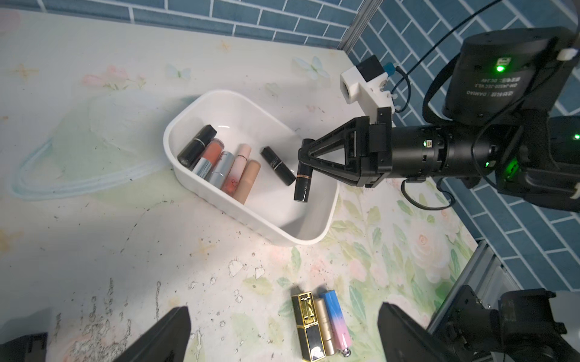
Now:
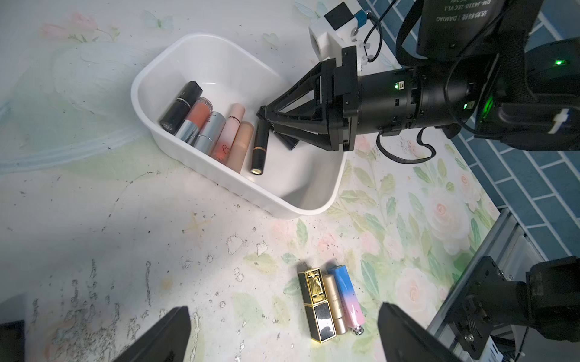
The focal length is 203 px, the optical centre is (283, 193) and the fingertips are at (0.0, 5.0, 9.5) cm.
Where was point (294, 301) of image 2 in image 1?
[287, 322]
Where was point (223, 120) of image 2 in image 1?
[232, 158]
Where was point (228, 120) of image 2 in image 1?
[237, 158]
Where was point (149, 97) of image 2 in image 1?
[175, 139]
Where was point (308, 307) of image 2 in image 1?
[300, 328]
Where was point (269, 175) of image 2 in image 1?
[269, 206]
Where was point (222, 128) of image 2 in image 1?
[231, 165]
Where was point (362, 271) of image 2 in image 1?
[350, 296]
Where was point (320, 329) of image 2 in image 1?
[311, 350]
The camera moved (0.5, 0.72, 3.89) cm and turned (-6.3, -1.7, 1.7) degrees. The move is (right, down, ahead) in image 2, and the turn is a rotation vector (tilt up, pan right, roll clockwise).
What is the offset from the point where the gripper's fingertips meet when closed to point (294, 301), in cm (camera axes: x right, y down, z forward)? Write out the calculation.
In image 1: (287, 322)
Lens distortion: small
Without the rotation = (287, 322) rotated by (6.3, 1.7, -1.7) degrees = (296, 292)
Parallax in y = 292 - 301 = -9 px, too small to triangulate
Depth by eye ≈ 25.4 cm
Right of the camera ≈ 1.3 cm
Down from the camera ≈ 12.5 cm
From the fingertips = (right, down, depth) - fingertips = (1.3, 12.5, 25.4) - (0.0, 5.0, 9.5) = (1.3, 7.5, 15.9) cm
Between the fingers? no
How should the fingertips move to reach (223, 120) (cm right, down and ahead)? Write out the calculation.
In image 1: (232, 158)
Lens distortion: small, but non-square pixels can throw off triangulation
Depth by eye ≈ 27.5 cm
Right of the camera ≈ -8.2 cm
Down from the camera ≈ -9.2 cm
From the fingertips = (right, down, depth) - fingertips = (-8.2, -9.2, 27.5) - (0.0, 5.0, 9.5) = (-8.2, -14.2, 18.0) cm
Between the fingers? no
